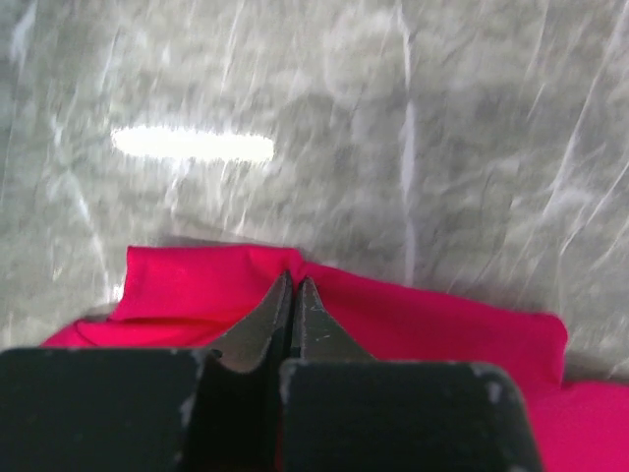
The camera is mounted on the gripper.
The red hem near 413,315: more than 11 inches from the lens or not? (yes/no)
no
Tell me how far into the scene the spot at pixel 95,202 sits, measured from the camera. Report lengths in inches.
approx. 5.8 inches
Check whether the distance from the camera to the spot at pixel 244,28 is below 3 inches. (yes/no)
no
In this picture, how far from the camera is the spot at pixel 228,246, in inches?
approx. 5.9 inches
What is the depth value of the spot at pixel 103,331, in inches?
approx. 6.0 inches
Tell me how far into the scene the spot at pixel 531,131 sits, measured from the camera. Report lengths in inches.
approx. 5.6 inches
What's the camera depth reading for the spot at pixel 449,51, in inches?
approx. 5.4 inches
